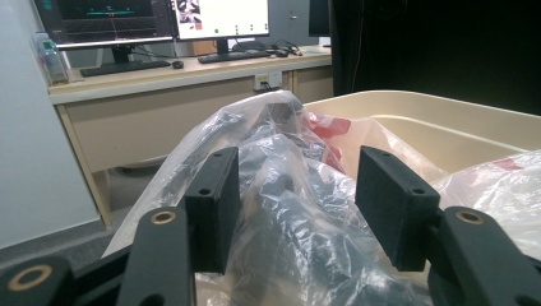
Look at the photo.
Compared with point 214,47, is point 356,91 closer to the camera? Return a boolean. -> True
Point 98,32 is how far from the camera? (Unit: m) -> 1.44 m.
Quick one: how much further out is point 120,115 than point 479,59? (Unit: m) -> 0.21 m.
